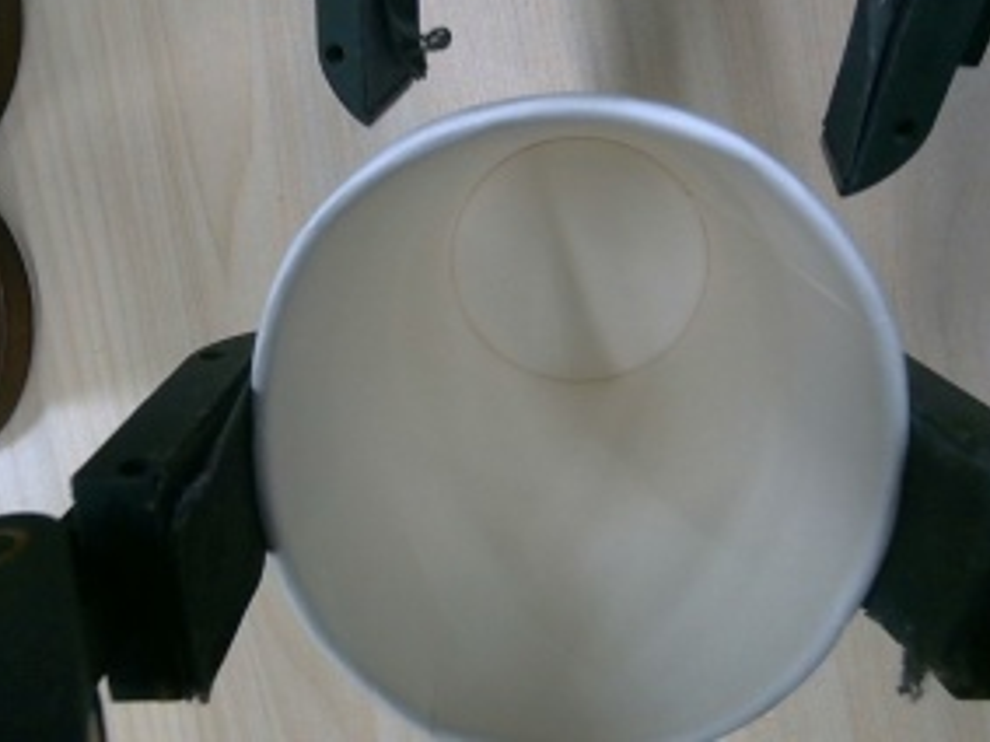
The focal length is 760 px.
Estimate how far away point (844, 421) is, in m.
0.08
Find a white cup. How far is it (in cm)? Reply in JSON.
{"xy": [582, 400], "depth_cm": 14.8}
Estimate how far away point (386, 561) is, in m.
0.09
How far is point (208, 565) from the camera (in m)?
0.07
